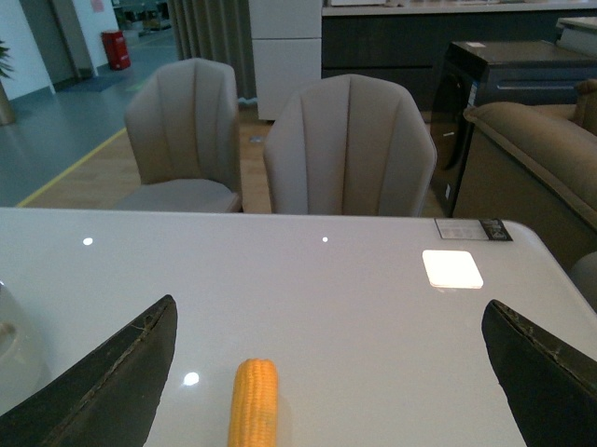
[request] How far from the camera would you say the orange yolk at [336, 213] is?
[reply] The camera can't see the orange yolk from here.
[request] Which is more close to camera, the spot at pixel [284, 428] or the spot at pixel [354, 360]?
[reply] The spot at pixel [284, 428], it seems.
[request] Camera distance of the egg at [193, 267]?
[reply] No egg in view, so I can't say.
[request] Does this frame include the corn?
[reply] yes
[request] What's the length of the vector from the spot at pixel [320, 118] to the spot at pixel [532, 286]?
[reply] About 26.2 inches.
